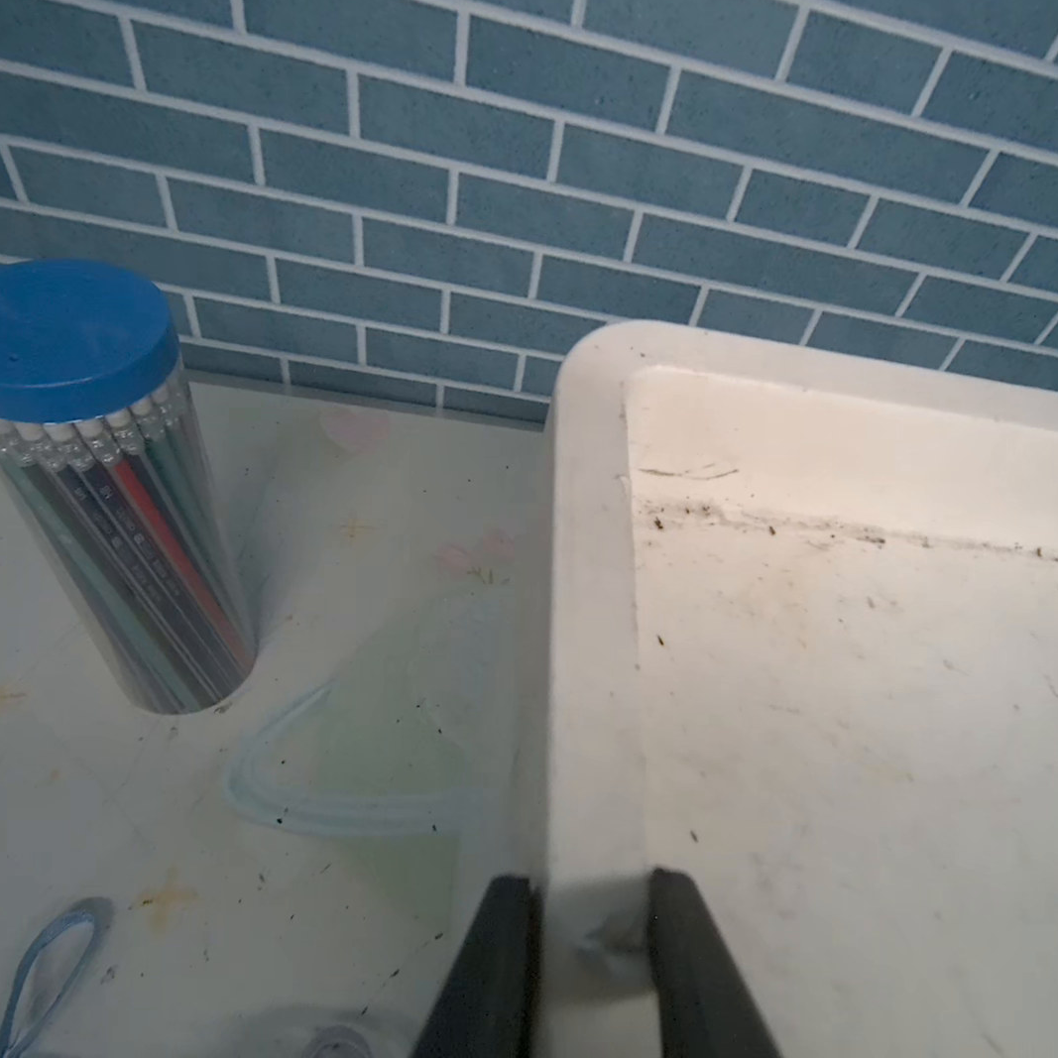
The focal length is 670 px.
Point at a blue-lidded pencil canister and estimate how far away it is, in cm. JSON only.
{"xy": [51, 341], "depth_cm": 21.5}
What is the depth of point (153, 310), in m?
0.232
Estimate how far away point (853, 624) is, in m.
0.152
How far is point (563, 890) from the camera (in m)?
0.078
